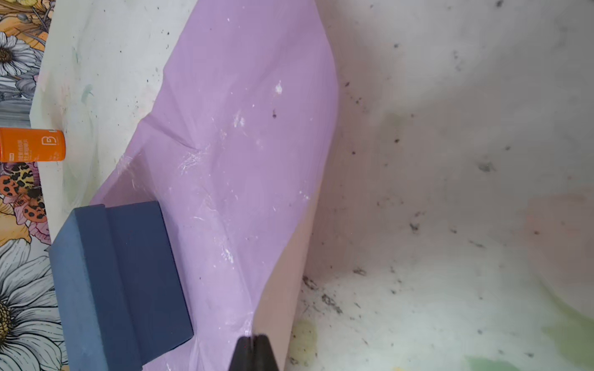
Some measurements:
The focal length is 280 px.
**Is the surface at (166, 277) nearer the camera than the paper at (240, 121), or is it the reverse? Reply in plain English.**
The paper at (240, 121) sits closer.

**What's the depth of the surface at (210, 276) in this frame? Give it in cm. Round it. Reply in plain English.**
The camera is 21 cm from the surface at (210, 276).

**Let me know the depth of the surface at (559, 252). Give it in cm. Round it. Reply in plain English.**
11 cm.

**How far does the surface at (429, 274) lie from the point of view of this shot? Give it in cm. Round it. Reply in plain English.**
Roughly 13 cm.

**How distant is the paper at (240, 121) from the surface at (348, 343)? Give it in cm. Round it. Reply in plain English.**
About 14 cm.

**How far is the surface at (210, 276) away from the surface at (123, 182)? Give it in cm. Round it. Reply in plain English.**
About 18 cm apart.

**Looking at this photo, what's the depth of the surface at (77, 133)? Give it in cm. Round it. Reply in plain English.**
It's roughly 40 cm from the lens.

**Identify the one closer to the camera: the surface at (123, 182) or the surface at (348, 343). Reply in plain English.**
Should be the surface at (348, 343).

